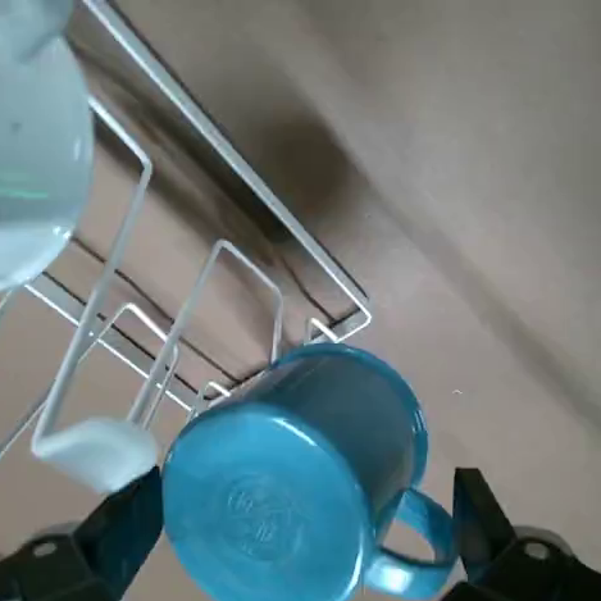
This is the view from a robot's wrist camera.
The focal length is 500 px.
From the camera's view, which of the two is not the rightmost: the white cup at 8,118 or the blue cup at 290,479? Answer: the white cup
Would a leftward swipe starting at the blue cup at 290,479, as seen by the camera, head toward the white cup at 8,118? Answer: yes
Would the centre of the photo get closer to the cup rack at 68,304 if the cup rack at 68,304 were nudged slightly leftward? Answer: no
